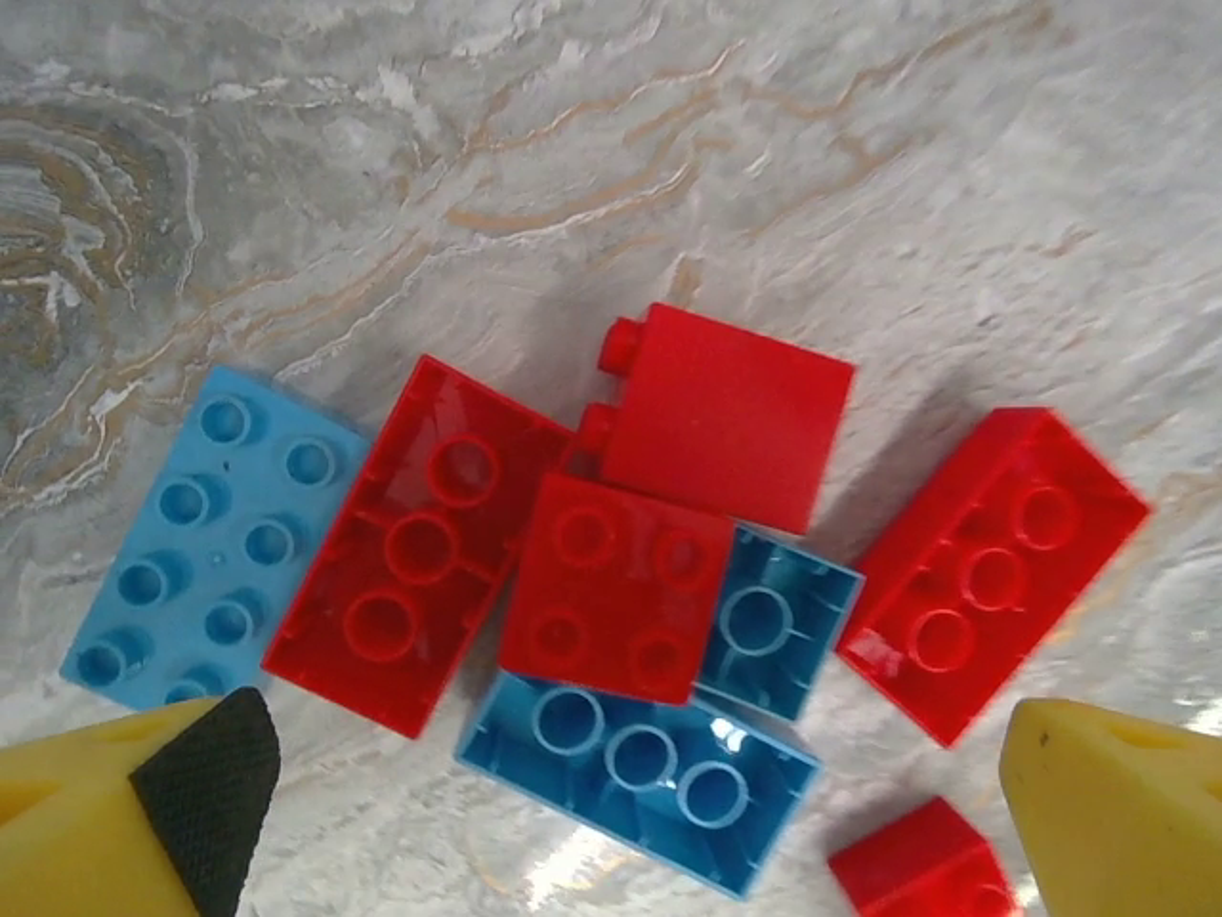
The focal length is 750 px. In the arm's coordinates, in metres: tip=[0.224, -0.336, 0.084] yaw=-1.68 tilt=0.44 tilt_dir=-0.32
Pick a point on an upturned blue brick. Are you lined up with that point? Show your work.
Upturned blue brick: at (640, 755)
Spot straight below the gripper: (615, 678)
Offset right in the image ≈ 0.007 m
Offset up in the image ≈ -0.023 m
Image right, in the arm's axes = (cos(yaw), sin(yaw)) = (cos(-1.68), sin(-1.68)) = (-0.109, -0.994)
Image up, in the arm's axes = (-sin(yaw), cos(yaw)) = (0.994, -0.109)
Move = offset right × image right + offset up × image up = 0.007 × (-0.109, -0.994) + (-0.023) × (0.994, -0.109) = (-0.024, -0.004) m
Target = tip + move = (0.224, -0.336) + (-0.024, -0.004) = (0.200, -0.340) m
Length of the move = √((-0.024)² + (-0.004)²) = 0.024 m
Lined up (within 0.02 m)? 0.024 ≥ 0.02, so no
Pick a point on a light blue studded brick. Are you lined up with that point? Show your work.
Light blue studded brick: at (210, 535)
Spot straight below the gripper: (615, 678)
Offset right in the image ≈ -0.072 m
Offset up in the image ≈ 0.020 m
Image right, in the arm's axes = (cos(yaw), sin(yaw)) = (cos(-1.68), sin(-1.68)) = (-0.109, -0.994)
Image up, in the arm's axes = (-sin(yaw), cos(yaw)) = (0.994, -0.109)
Move = offset right × image right + offset up × image up = -0.072 × (-0.109, -0.994) + 0.020 × (0.994, -0.109) = (0.028, 0.069) m
Target = tip + move = (0.224, -0.336) + (0.028, 0.069) = (0.252, -0.267) m
Length of the move = √(0.028² + 0.069²) = 0.074 m
Lined up (within 0.02 m)? 0.074 ≥ 0.02, so no
